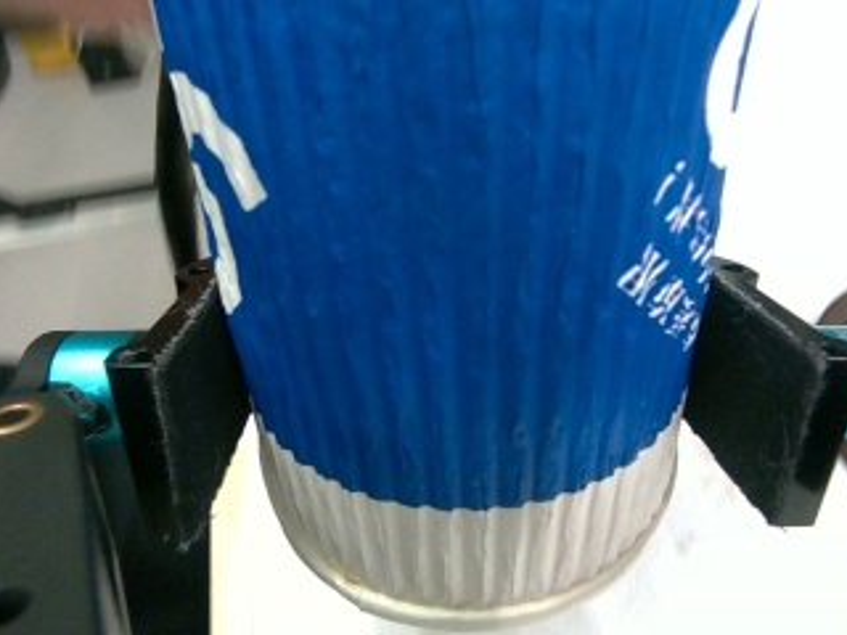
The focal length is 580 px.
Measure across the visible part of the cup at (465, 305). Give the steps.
True span ≈ 6.1 cm
Edge pixels: (226, 305), (702, 305)
Span in the image = 702 - 226 = 476 px
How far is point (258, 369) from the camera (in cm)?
7.8
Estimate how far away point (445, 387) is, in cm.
6.5
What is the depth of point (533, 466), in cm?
7.1
